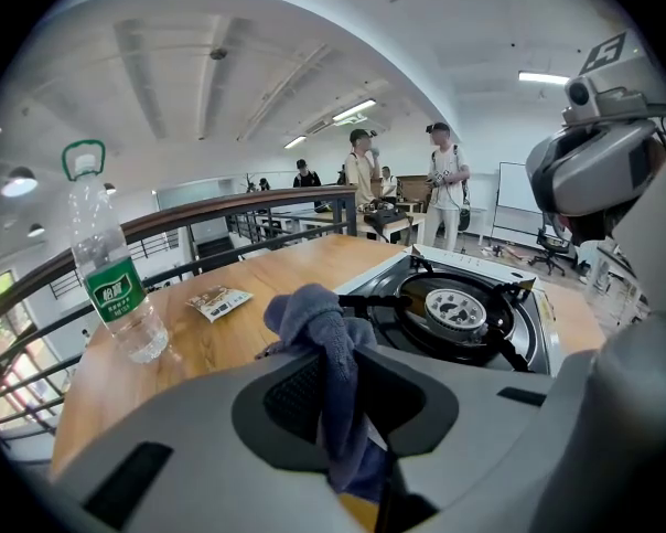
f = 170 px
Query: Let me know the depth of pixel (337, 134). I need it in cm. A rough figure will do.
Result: I'd say 425 cm.
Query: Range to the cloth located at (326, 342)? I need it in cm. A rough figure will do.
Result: 9 cm or so.
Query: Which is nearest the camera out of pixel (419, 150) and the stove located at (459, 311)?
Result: It's the stove located at (459, 311).
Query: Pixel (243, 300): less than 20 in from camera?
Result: yes
